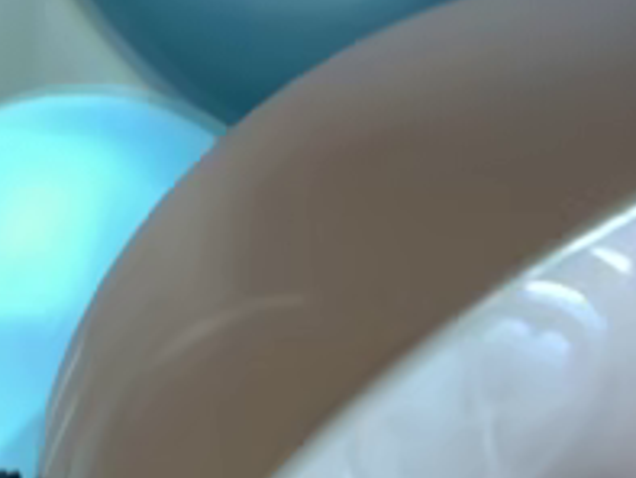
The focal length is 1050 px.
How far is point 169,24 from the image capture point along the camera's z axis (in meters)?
0.259

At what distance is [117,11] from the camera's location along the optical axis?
24.6cm

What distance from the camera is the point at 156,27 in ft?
0.838

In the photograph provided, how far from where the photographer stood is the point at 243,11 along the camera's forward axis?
278mm

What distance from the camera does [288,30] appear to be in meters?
0.284

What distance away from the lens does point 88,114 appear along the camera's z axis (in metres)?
0.244
